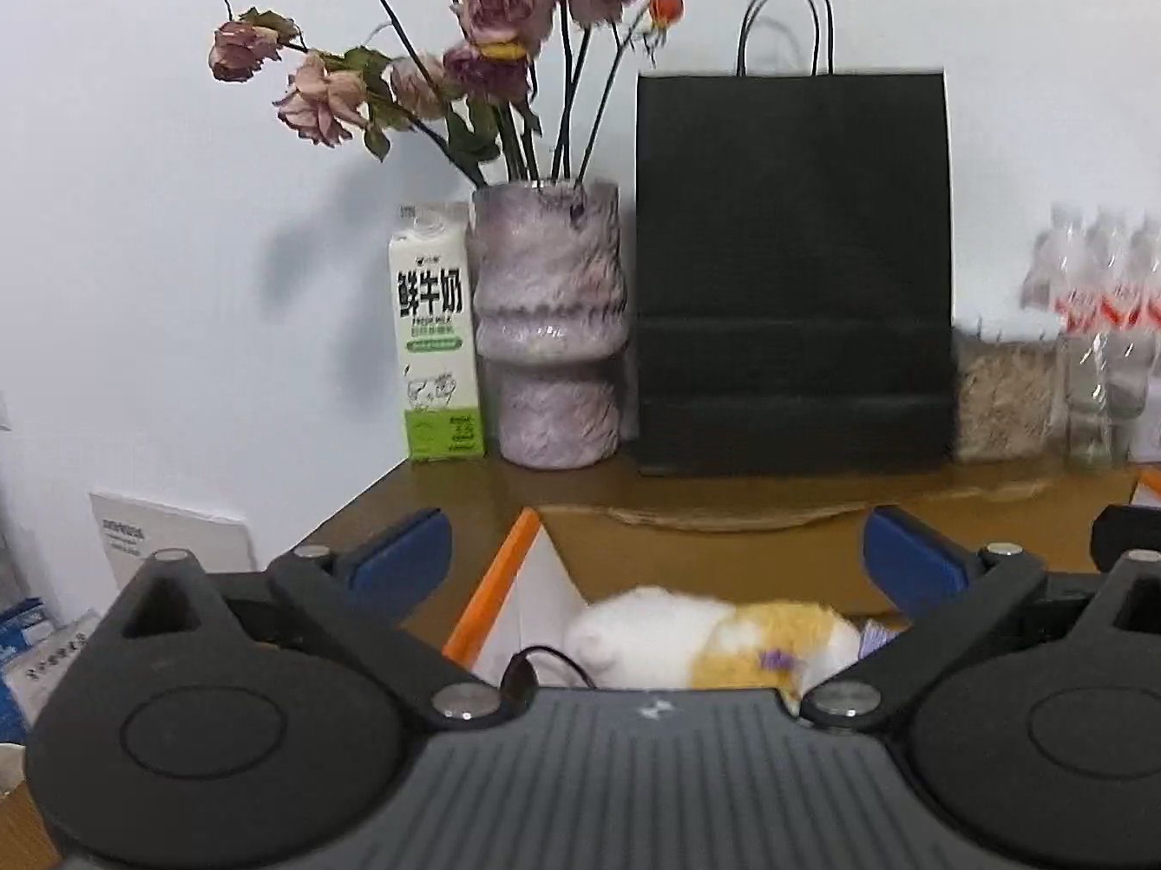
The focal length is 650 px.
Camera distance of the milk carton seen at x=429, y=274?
53.7 cm

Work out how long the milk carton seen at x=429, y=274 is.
22.6 cm

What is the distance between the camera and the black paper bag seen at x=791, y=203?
48.2 cm

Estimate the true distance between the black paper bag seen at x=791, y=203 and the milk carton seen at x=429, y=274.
30.9 cm

